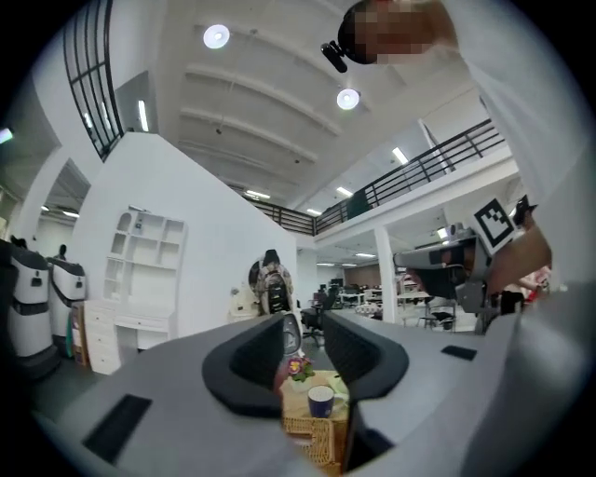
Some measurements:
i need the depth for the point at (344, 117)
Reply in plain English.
It's 3.74 m away.
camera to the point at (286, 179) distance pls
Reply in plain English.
Its depth is about 6.47 m.
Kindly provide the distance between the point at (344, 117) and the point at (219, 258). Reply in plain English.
The distance is about 5.46 m.
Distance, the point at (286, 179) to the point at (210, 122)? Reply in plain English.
About 3.97 m apart.
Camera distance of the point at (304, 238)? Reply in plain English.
The camera is 4.85 m from the point at (304, 238).
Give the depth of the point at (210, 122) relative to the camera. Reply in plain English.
I'd say 3.52 m.
